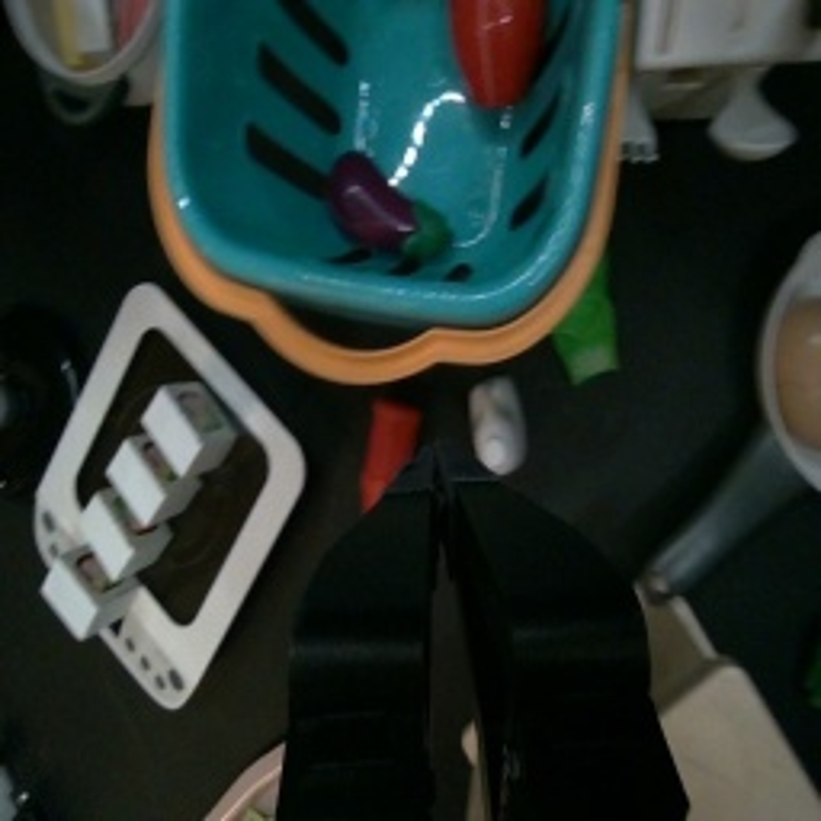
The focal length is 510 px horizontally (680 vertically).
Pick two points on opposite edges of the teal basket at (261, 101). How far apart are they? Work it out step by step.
Real span ≈ 17.2 cm
Edge pixels: (168, 165), (598, 165)
Apparent span = 598 − 168 = 430 px
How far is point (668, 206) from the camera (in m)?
0.289
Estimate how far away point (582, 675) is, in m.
0.071
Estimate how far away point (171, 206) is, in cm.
21.4
